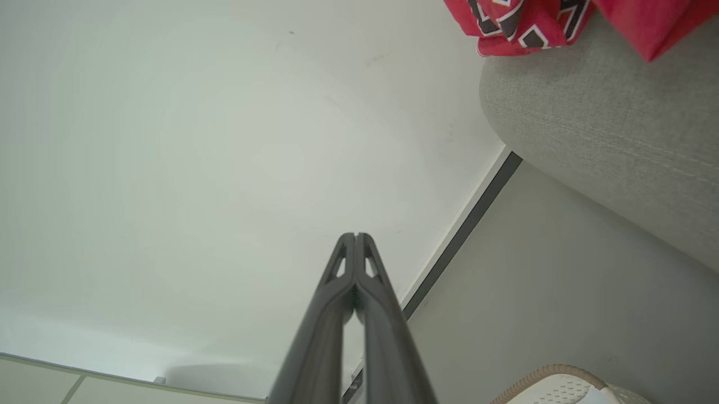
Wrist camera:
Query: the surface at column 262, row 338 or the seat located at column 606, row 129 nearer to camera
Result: The seat located at column 606, row 129
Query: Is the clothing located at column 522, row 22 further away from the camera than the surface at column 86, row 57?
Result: No
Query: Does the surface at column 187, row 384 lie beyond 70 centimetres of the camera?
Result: Yes
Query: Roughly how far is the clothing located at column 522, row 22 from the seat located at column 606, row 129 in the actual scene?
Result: 9.6 centimetres
